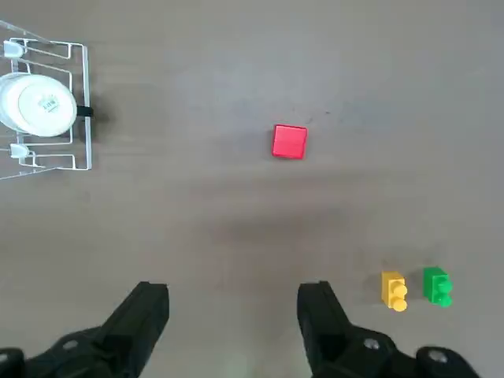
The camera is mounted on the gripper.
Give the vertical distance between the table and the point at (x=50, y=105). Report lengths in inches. 4.8 inches
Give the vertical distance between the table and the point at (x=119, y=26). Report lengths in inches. 0.0 inches
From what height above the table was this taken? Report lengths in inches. 23.1 inches
